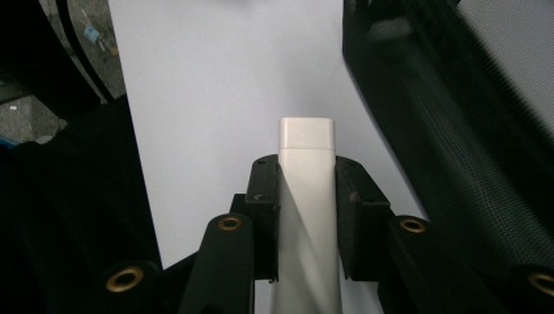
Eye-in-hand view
- For the white rectangular bar seen at x=307, y=196 and the spot at x=67, y=60, which is farther from the camera? Use a full sentence.
- From the camera's viewpoint, the farther of the white rectangular bar seen at x=307, y=196 and the spot at x=67, y=60 is the spot at x=67, y=60.
- how far between the white rectangular bar seen at x=307, y=196 and the spot at x=37, y=182
A rough figure will do. Use a full sentence.
- Taking depth into account, the white rectangular bar seen at x=307, y=196 and the spot at x=37, y=182 are 0.25 metres apart.
- What is the distance between the camera and the spot at x=384, y=229? A rough figure will do. Use a full sentence.
- In this image, the depth of the spot at x=384, y=229 is roughly 0.07 metres.
- Tell me how far it is between the spot at x=67, y=60 and the spot at x=384, y=229. A rough figure will do. Use a full sentence.
- The segment joining the spot at x=67, y=60 and the spot at x=384, y=229 has a length of 0.45 metres.
